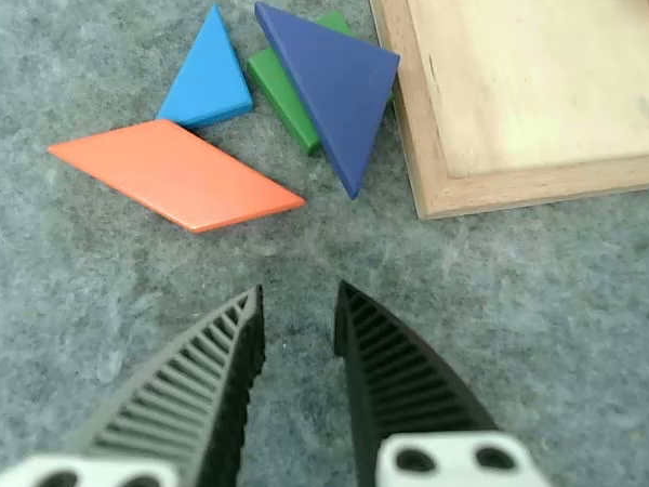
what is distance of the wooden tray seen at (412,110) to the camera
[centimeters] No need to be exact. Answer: about 15 centimeters
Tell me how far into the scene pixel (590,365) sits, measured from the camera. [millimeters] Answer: about 146 millimeters
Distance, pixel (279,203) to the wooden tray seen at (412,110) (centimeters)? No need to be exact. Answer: about 5 centimeters
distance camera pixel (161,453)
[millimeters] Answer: about 76 millimeters
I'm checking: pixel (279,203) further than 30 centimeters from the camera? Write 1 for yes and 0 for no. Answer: 0
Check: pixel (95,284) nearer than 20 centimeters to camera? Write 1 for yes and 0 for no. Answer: 1
